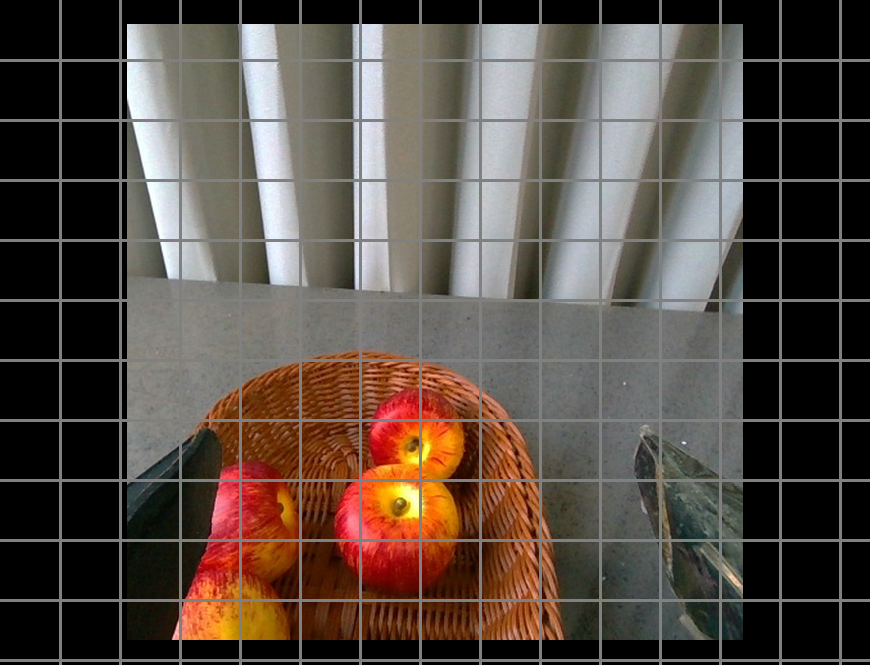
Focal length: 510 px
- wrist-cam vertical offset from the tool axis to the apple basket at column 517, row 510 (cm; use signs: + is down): 17.0
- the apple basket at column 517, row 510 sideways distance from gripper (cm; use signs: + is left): -7.5
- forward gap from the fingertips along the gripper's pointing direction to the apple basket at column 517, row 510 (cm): 13.4
